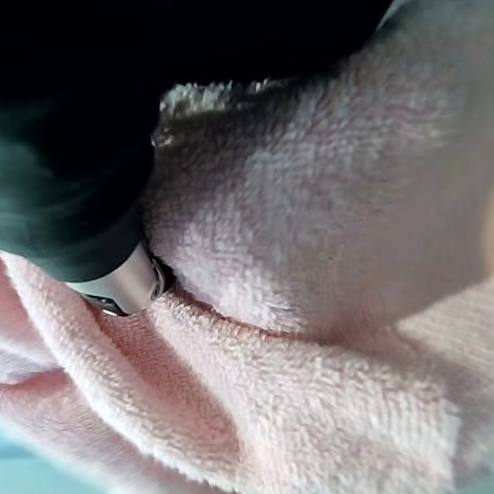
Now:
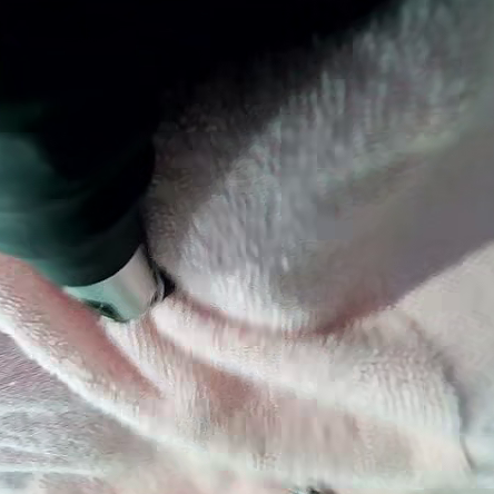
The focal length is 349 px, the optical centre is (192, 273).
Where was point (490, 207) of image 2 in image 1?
out of view
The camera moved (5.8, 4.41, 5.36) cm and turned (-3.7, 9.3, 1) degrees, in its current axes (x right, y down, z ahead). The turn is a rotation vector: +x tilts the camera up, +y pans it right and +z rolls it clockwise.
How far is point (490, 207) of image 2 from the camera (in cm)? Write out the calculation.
In image 1: out of view, so can't triangulate
Depth by eye ≈ 11.1 cm
